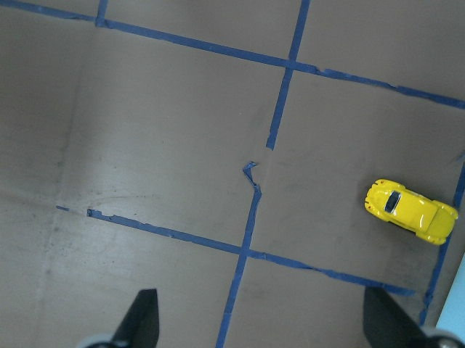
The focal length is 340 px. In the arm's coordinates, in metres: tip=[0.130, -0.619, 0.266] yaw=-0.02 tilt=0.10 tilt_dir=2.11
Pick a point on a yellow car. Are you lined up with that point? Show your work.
Yellow car: at (393, 203)
Going straight down, the gripper lands at: (255, 218)
Offset right in the image ≈ 0.157 m
Offset up in the image ≈ 0.021 m
Image right, in the arm's axes = (cos(yaw), sin(yaw)) = (cos(-0.02), sin(-0.02)) = (1.000, -0.020)
Image up, in the arm's axes = (-sin(yaw), cos(yaw)) = (0.020, 1.000)
Move = offset right × image right + offset up × image up = 0.157 × (1.000, -0.020) + 0.021 × (0.020, 1.000) = (0.157, 0.018) m
Goal = tip + move = (0.130, -0.619) + (0.157, 0.018) = (0.287, -0.601) m
Length of the move = √(0.157² + 0.018²) = 0.158 m
Lined up (within 0.02 m)? 0.158 ≥ 0.02, so no
